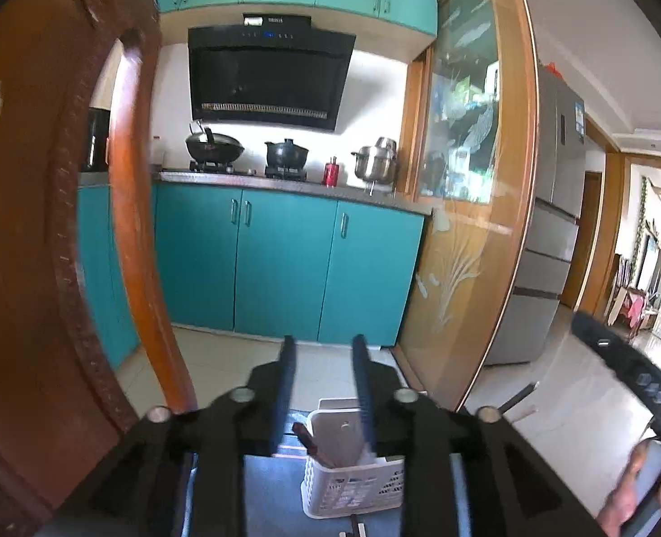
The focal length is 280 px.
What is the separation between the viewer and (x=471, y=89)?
2.905 ft

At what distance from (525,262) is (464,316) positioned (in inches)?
24.69

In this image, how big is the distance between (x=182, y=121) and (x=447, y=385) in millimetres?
1970

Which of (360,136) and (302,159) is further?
(360,136)

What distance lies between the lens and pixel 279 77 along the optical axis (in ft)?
4.00

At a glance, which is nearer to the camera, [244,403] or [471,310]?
[244,403]

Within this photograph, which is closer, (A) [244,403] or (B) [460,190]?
(A) [244,403]

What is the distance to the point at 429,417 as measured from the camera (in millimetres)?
68

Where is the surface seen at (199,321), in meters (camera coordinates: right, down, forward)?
(-0.648, 0.262, 1.246)

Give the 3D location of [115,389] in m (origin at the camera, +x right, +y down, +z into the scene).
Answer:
(-0.147, 0.083, 0.134)

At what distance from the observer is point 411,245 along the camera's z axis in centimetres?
125.9

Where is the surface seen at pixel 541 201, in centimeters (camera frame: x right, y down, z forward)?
(108.0, -34.6, 108.2)

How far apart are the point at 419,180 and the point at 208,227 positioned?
1099 millimetres

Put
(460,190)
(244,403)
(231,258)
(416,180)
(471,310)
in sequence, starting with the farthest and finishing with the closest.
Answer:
(416,180), (231,258), (460,190), (471,310), (244,403)

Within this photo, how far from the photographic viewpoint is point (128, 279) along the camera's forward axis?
0.20m

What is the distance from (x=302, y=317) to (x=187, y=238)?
65.3 centimetres

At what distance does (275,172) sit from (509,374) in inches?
66.71

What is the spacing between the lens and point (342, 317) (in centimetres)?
133.0

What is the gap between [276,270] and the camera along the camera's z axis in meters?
1.22

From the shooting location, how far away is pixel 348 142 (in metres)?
1.55

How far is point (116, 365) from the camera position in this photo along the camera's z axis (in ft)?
2.64

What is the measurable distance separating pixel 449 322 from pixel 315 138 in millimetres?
1240

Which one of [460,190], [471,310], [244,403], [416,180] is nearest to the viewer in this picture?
[244,403]
